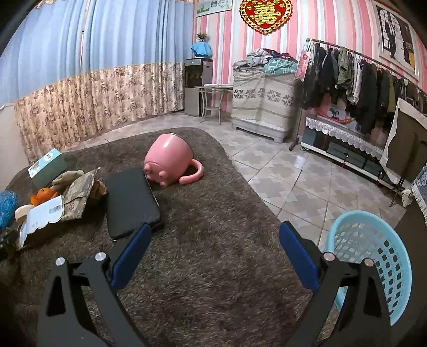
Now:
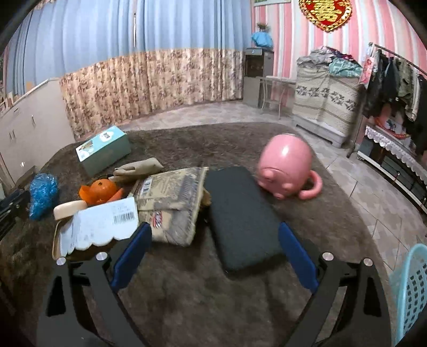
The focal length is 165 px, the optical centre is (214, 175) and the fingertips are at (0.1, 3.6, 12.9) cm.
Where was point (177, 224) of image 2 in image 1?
[79, 206]
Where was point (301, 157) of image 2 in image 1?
[174, 149]
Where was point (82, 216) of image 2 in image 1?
[31, 212]
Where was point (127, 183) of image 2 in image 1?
[62, 190]
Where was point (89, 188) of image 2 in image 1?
[36, 195]
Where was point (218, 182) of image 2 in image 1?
[117, 179]
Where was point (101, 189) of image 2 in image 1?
[43, 194]
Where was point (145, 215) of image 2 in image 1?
[67, 206]
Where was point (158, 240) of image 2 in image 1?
[70, 218]
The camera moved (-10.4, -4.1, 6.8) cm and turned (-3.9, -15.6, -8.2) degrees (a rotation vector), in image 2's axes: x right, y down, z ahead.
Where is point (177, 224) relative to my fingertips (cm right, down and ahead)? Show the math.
Same point in image 1: (79, 206)
Lens distortion: noticeable, but triangulation still works here
Corrected for the turn = (79, 206) rotated by (3.9, 15.6, 8.2) degrees = (140, 177)
Parallax in y = 177 - 224 = -47 px
Pixels from centre = 177 - 175 = 2 px
Depth = (focal length × move down - pixels from centre × move ahead) / parallax = (165 × (-4.1) - 2 × 6.8) / (-47) = (-676.5 - 13.6) / (-47) = -690.1 / (-47) = 14.7 cm
Right of the camera ≈ -3.4 cm
Down from the camera ≈ 4.6 cm
Offset = (right, down, depth) - fingertips = (-3.4, 4.6, 14.7) - (0.1, 3.6, 12.9) = (-3.5, 1.0, 1.8) cm
Would the fingertips close on that exact spot? maybe
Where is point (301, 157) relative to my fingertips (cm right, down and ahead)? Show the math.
Same point in image 1: (174, 149)
Lens distortion: too large to triangulate
Estimated depth ≈ 19.9 cm
Right of the camera ≈ 11.8 cm
Down from the camera ≈ -2.5 cm
Offset = (right, down, depth) - fingertips = (11.8, -2.5, 19.9) - (0.1, 3.6, 12.9) = (11.7, -6.1, 7.0) cm
Would the fingertips close on that exact spot? no
